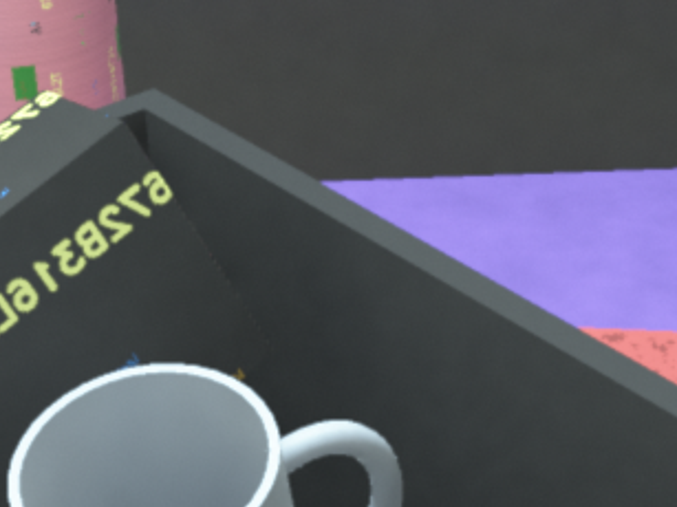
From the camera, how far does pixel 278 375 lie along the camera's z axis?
842mm

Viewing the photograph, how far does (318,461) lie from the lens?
84.0 cm

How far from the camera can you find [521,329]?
0.702m

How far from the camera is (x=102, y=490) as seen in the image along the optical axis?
2.311 feet

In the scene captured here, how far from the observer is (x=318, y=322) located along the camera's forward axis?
804mm

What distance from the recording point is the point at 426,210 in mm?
1126

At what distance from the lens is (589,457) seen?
2.282ft

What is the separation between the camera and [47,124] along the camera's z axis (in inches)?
28.62
